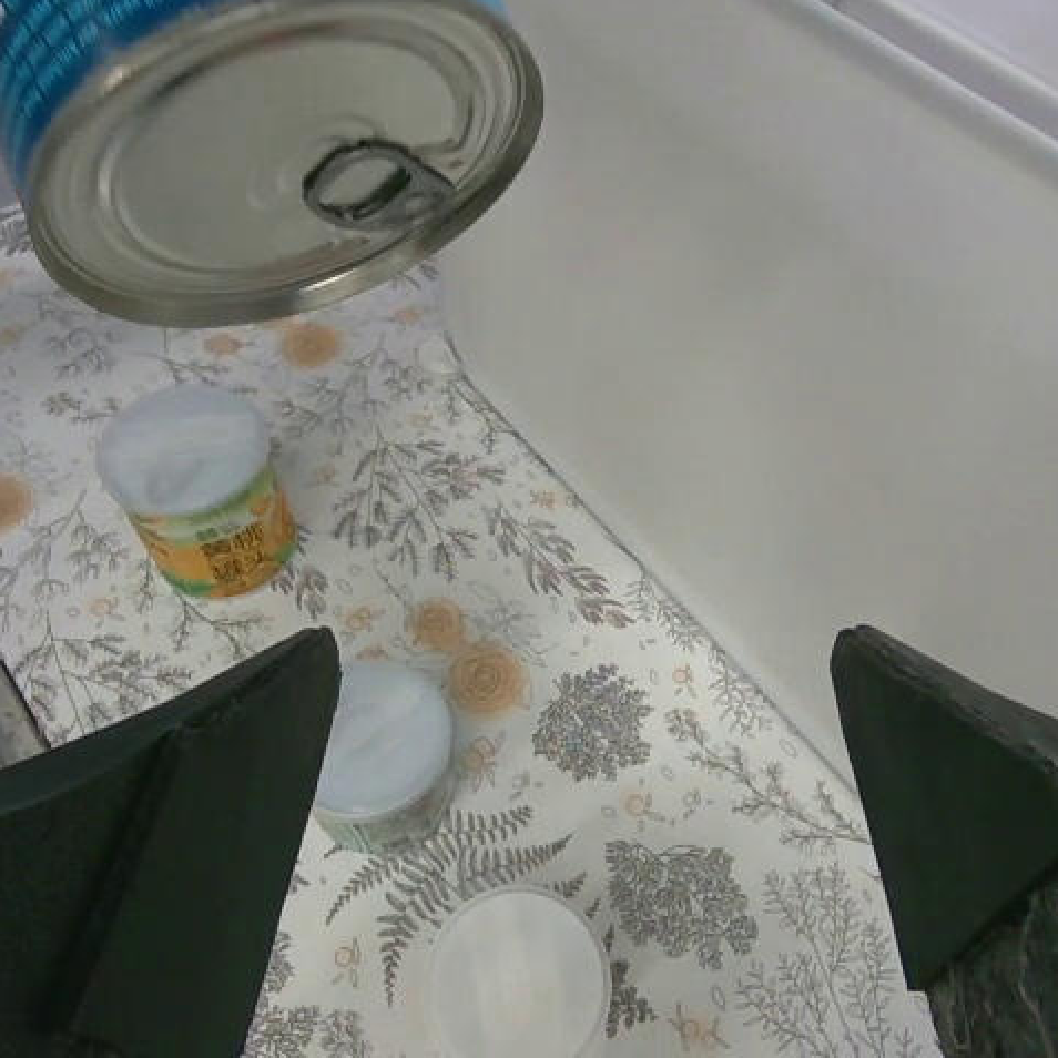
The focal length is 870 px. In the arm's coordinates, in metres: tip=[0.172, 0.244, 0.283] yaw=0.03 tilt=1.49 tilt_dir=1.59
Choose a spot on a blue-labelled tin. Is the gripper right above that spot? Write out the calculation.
Blue-labelled tin: at (225, 158)
Going straight down, the gripper lands at: (554, 907)
Gap right in the picture ≈ -0.057 m
Gap up in the picture ≈ 0.045 m
Picture right, in the arm's axes = (cos(yaw), sin(yaw)) = (cos(0.03), sin(0.03)) = (1.000, 0.030)
Picture up, in the arm's axes = (-sin(yaw), cos(yaw)) = (-0.030, 1.000)
Move = gap right · picture right + gap up · picture up = -0.057 · (1.000, 0.030) + 0.045 · (-0.030, 1.000) = (-0.058, 0.043) m
Goal = tip + move = (0.172, 0.244) + (-0.058, 0.043) = (0.114, 0.287) m
Distance to move = √((-0.058)² + 0.043²) = 0.072 m
Lined up (within 0.02 m)? 0.072 ≥ 0.02, so no
